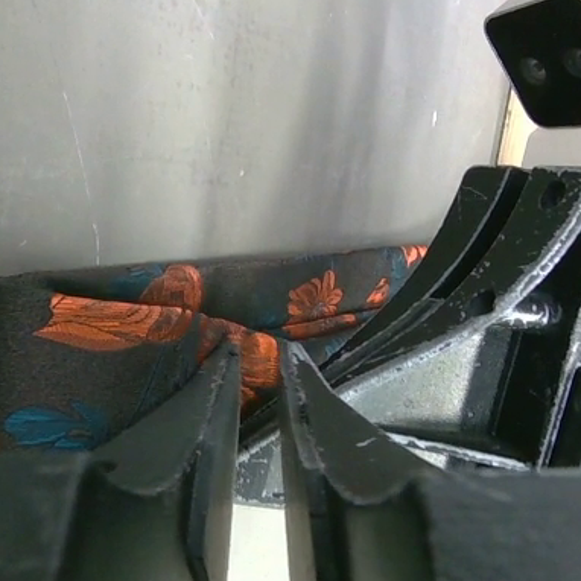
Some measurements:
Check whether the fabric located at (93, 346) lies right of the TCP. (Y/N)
N
